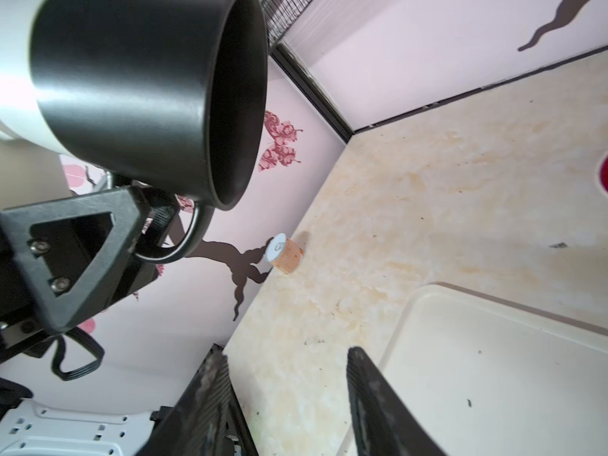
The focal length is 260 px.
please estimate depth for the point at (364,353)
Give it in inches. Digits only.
3.5
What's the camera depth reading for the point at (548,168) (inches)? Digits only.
13.2
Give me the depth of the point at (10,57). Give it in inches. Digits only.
3.3
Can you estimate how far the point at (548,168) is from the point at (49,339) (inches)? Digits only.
20.0
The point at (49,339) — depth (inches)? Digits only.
5.6
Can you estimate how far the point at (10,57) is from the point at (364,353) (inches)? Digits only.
6.5
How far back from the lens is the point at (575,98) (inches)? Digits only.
14.2
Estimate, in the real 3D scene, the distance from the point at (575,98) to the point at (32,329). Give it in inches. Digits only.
23.5
